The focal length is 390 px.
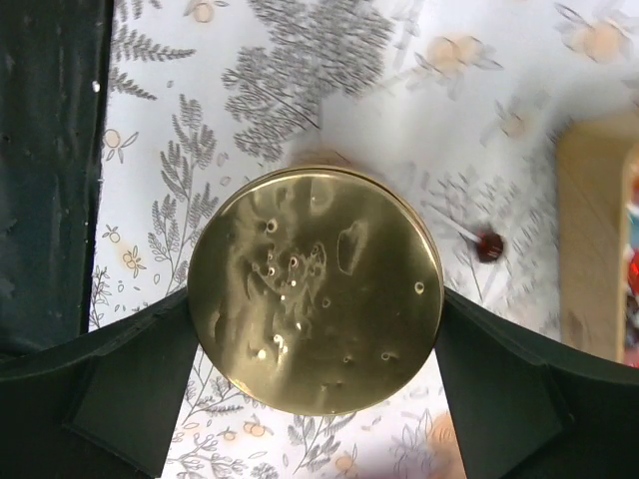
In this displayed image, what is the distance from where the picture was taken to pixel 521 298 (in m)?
0.20

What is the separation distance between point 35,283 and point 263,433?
0.540 ft

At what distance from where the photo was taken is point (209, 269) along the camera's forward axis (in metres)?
0.12

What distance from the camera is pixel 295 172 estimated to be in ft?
0.38

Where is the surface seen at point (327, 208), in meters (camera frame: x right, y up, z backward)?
(0.002, 0.011, -0.116)

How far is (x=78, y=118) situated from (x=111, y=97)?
22 millimetres

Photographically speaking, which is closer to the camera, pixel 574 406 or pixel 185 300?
pixel 574 406

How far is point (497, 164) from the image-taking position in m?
0.17

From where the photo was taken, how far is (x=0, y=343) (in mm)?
247

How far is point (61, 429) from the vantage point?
67 millimetres

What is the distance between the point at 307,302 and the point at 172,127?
0.377 ft

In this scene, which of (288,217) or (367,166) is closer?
(288,217)

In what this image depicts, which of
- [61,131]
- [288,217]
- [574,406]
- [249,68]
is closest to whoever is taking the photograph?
[574,406]

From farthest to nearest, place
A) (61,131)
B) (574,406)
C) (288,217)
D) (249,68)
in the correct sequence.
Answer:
(61,131) → (249,68) → (288,217) → (574,406)

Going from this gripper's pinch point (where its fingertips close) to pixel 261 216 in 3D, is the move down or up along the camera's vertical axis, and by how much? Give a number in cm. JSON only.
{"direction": "up", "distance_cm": 2.7}

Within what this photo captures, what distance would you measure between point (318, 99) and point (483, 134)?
7.4 centimetres

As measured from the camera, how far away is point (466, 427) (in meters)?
0.11

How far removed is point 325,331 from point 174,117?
0.12m

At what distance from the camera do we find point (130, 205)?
20.0cm

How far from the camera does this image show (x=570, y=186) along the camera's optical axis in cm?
16.1

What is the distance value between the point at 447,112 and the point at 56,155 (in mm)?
191

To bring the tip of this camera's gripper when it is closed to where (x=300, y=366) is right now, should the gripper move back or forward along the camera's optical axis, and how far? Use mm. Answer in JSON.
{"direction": "back", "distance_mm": 21}

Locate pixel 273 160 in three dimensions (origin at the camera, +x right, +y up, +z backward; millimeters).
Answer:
(-22, 39, -184)

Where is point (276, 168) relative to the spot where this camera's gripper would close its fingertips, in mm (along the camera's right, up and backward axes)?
(-19, 55, -36)

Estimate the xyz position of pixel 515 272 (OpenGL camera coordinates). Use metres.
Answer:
(0.097, -0.014, -0.192)

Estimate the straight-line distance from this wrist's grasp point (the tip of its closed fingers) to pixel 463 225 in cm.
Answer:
8.4
